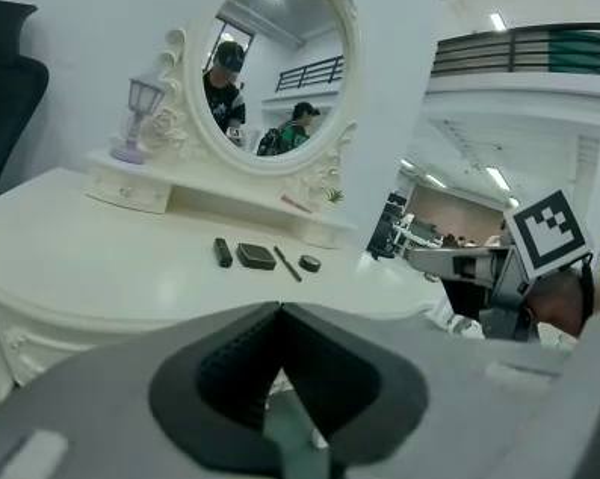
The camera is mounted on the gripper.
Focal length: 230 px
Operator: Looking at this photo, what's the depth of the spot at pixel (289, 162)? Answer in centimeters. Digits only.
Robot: 64.2
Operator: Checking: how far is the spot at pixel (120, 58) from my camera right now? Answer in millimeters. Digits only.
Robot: 355
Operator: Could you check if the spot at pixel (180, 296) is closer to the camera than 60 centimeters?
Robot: Yes.
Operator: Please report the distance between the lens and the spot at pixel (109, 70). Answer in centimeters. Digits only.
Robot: 35.9
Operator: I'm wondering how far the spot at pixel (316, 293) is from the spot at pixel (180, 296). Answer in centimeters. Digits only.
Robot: 24.7
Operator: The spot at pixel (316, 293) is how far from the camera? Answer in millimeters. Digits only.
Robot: 440
